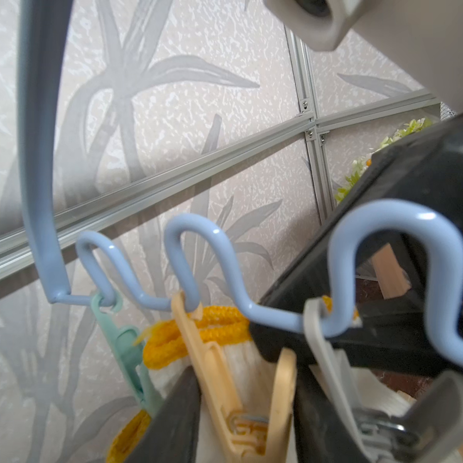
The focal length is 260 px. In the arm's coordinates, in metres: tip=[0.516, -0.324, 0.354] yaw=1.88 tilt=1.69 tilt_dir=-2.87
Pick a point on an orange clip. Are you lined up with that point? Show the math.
Orange clip: at (254, 441)
Where the gripper would land if it went straight down: (246, 377)
Error right in the picture ≈ 0.000 m
Error up in the picture ≈ -0.015 m
Picture right, in the arm's axes = (cos(yaw), sin(yaw)) = (cos(1.88), sin(1.88)) = (-0.304, 0.953)
Picture up, in the arm's axes = (-sin(yaw), cos(yaw)) = (-0.953, -0.304)
Move = error right · picture right + error up · picture up = 0.000 · (-0.304, 0.953) + (-0.015) · (-0.953, -0.304) = (0.014, 0.005) m
Goal = tip + move = (0.516, -0.324) + (0.014, 0.005) = (0.530, -0.319) m
Distance to move = √(0.014² + 0.005²) = 0.015 m
Lined up (within 0.02 m)? 0.015 < 0.02, so yes
